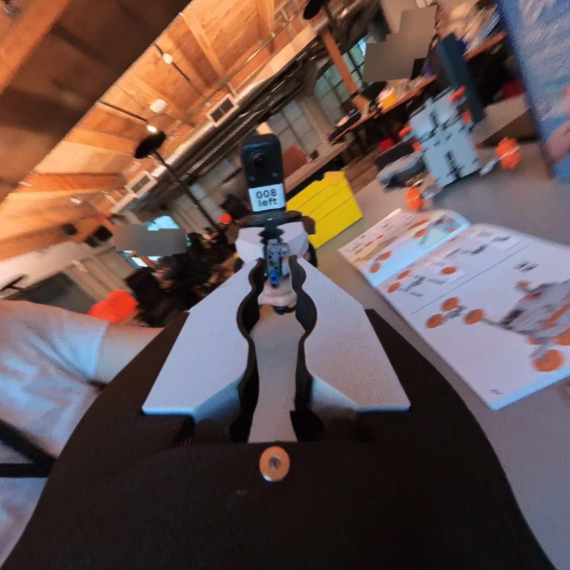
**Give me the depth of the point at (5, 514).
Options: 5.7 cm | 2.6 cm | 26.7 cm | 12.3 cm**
26.7 cm

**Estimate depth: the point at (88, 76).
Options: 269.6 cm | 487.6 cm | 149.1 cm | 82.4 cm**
269.6 cm

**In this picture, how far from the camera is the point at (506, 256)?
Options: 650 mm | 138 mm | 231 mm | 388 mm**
231 mm

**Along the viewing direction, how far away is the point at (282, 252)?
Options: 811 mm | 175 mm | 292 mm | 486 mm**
175 mm

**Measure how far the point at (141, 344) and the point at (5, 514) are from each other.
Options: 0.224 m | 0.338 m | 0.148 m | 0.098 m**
0.224 m

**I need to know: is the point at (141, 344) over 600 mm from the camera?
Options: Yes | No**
No

